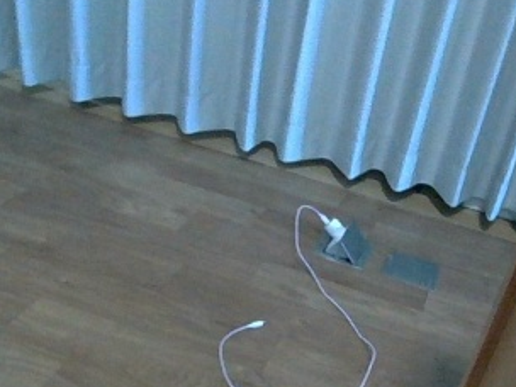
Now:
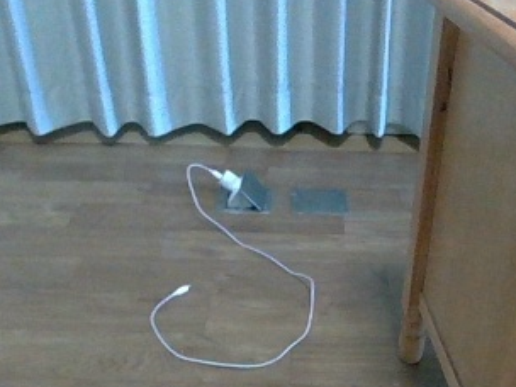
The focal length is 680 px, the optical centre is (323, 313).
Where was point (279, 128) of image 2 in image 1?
[398, 186]
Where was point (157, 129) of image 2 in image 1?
[287, 156]
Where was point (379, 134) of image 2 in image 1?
[491, 217]
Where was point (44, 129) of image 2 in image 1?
[191, 129]
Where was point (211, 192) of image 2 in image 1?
[315, 233]
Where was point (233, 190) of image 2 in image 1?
[335, 238]
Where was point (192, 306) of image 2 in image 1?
[260, 342]
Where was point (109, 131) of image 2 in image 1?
[246, 146]
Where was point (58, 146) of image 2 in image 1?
[197, 149]
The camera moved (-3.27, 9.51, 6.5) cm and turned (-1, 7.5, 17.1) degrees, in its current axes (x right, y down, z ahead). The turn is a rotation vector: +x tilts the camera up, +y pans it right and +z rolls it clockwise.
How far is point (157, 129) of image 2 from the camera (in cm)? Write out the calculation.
Match in image 1: (287, 156)
Lens distortion: small
Corrected for the turn = (287, 156) rotated by (1, -7.5, -17.1) degrees = (150, 172)
Shift in y = 172 - 129 = 43 px
Pixels from centre = 172 - 313 = -141 px
Depth = (focal length * move down - pixels from centre * move ahead) / shift = (680 * 9.51 - (-141) * 6.5) / 43 = (6466.8 - (-916.5)) / 43 = 7383.3 / 43 = 171.7 cm
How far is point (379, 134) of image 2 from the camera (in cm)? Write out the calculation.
Match in image 1: (491, 217)
Lens distortion: small
Corrected for the turn = (491, 217) rotated by (1, -7.5, -17.1) degrees = (364, 176)
Shift in y = 176 - 134 = 42 px
Pixels from centre = 176 - 313 = -137 px
Depth = (focal length * move down - pixels from centre * move ahead) / shift = (680 * 9.51 - (-137) * 6.5) / 42 = (6466.8 - (-890.5)) / 42 = 7357.3 / 42 = 175.2 cm
